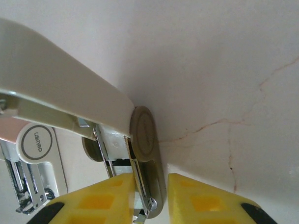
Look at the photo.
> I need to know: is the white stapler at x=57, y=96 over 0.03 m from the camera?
Yes
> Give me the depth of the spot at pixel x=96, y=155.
I'd estimate 0.091 m.
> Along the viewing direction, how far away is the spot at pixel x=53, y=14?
Roughly 0.106 m from the viewpoint.
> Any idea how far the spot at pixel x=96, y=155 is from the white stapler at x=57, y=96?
I get 0.052 m.
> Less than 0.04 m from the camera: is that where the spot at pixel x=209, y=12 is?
No
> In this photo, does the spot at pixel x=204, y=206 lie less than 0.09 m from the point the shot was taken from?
Yes
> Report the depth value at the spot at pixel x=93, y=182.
That's 0.127 m.
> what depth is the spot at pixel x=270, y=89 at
About 0.079 m from the camera.
